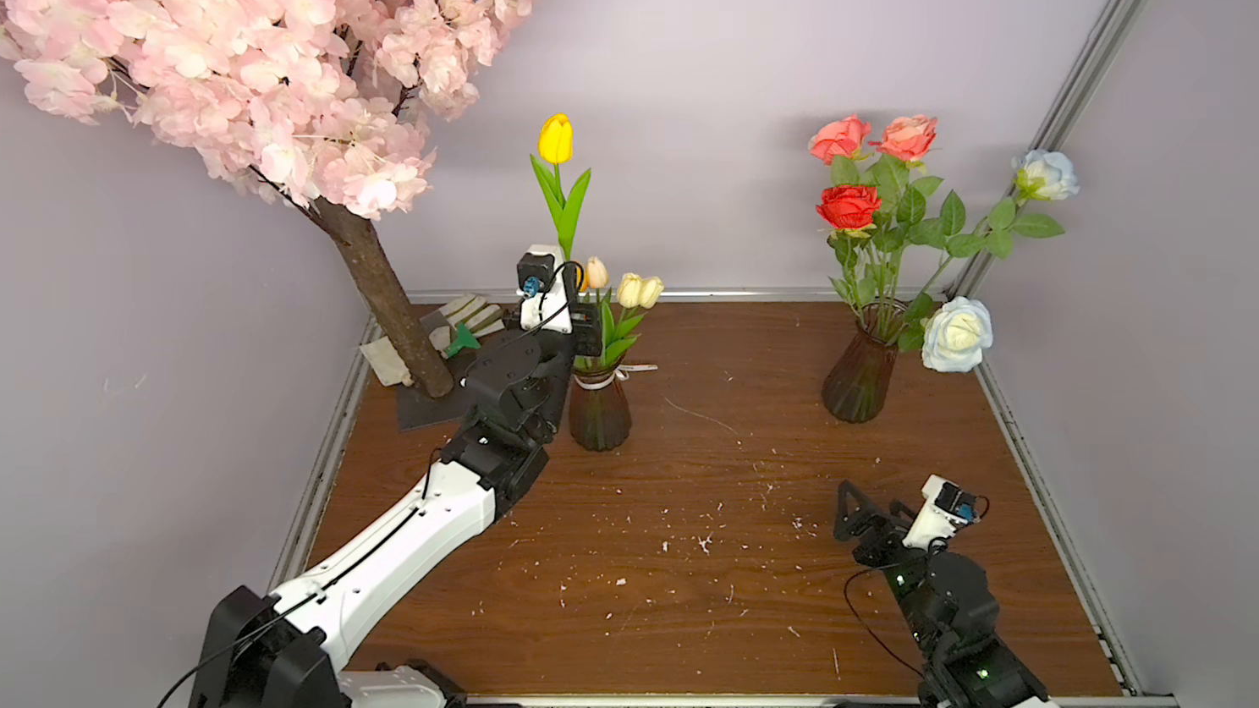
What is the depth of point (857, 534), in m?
0.743
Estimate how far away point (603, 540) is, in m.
0.913
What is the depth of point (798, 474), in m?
0.980
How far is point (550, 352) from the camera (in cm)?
62.7
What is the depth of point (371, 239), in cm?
82.2
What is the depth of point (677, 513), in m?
0.940
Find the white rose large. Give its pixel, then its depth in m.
(953, 340), 0.706 m
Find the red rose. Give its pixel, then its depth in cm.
(849, 211), 79.2 cm
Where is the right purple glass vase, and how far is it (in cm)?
(858, 381), 97.5 cm
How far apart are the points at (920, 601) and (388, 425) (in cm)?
84.7
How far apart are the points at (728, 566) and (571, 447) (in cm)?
30.8
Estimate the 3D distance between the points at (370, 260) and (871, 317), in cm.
73.2
